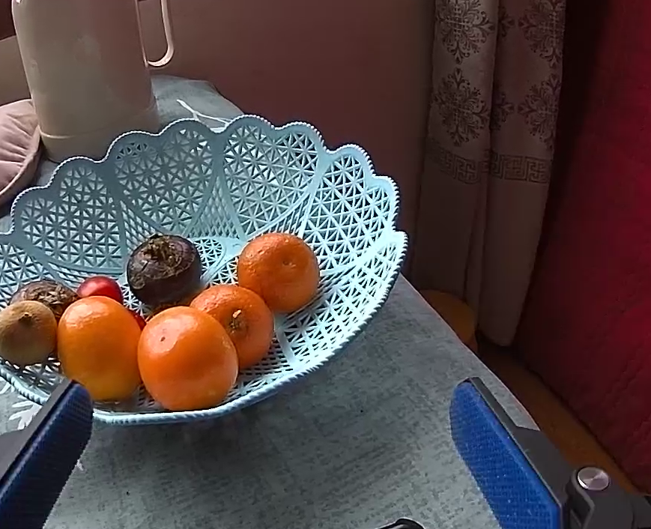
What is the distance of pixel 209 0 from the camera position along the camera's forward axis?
590 mm

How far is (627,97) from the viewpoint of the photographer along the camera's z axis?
68.1 centimetres

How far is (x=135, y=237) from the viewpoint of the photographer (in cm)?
27.4

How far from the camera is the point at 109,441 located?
0.569ft

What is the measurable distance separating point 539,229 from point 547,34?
0.401 m

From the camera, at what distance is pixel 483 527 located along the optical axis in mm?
142

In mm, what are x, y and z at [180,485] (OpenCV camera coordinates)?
(-54, 88, 160)

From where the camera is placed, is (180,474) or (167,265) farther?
(167,265)

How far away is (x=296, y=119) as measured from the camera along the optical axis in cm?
77.7

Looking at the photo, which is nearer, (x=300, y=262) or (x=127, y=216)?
(x=300, y=262)

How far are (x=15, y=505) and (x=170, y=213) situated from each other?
24.2 cm

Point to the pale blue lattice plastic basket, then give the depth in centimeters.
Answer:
(310, 186), 27.2 centimeters

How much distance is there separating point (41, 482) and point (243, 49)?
705 millimetres

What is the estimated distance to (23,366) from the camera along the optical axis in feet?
0.498

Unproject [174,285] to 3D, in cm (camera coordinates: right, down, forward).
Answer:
(-7.7, 1.1, 22.6)

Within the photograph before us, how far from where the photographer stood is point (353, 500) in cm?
15.4

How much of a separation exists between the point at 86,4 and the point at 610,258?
0.942 m

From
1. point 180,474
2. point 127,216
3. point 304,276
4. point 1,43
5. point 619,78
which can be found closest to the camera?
point 180,474
